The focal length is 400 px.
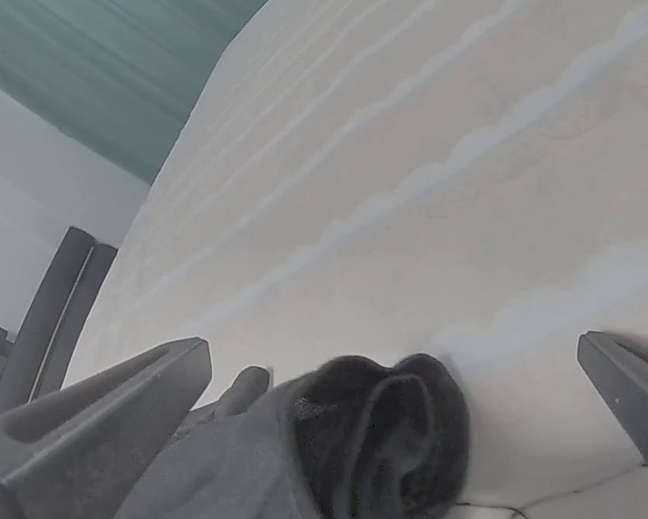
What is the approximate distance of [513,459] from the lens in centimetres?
9.7

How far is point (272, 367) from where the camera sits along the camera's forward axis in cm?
20.2

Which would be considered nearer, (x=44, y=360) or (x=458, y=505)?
(x=458, y=505)

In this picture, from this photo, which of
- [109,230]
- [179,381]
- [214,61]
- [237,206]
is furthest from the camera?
[109,230]

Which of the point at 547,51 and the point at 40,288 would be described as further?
the point at 40,288

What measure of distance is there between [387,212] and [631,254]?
106mm

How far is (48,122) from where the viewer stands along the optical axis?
1997 millimetres

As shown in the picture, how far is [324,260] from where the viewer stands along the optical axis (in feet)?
0.67

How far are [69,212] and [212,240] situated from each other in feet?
6.83

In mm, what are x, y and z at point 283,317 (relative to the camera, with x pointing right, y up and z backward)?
(-21, -30, -214)

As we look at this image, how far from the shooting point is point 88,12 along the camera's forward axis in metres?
1.47

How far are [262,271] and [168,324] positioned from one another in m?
0.15

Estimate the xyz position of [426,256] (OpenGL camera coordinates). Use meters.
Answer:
(0.038, 0.000, -0.151)

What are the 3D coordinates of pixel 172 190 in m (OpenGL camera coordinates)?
(-0.241, 0.100, -0.625)

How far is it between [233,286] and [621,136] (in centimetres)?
24.0

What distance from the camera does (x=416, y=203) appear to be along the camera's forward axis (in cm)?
16.7

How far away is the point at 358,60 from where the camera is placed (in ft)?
0.92

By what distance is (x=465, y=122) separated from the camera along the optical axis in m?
0.16

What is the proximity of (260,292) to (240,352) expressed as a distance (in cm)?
3.6

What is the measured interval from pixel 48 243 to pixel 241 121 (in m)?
2.25

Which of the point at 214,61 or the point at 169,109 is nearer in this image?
the point at 214,61

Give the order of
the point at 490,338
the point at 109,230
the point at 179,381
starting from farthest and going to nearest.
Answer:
the point at 109,230
the point at 490,338
the point at 179,381

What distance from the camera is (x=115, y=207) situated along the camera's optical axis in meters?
2.19
